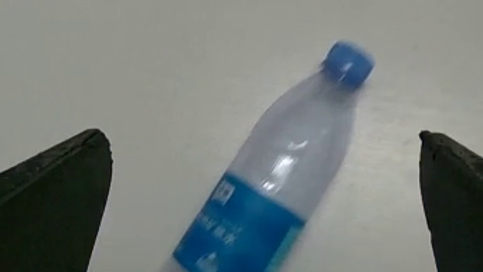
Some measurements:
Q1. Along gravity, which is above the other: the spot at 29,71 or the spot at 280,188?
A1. The spot at 280,188 is higher.

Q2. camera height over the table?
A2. It's 402 mm up.

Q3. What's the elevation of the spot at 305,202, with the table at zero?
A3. Its height is 47 mm.

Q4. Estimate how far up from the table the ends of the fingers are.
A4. I'd estimate 253 mm.

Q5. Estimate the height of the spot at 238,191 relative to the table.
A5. It's 57 mm up.

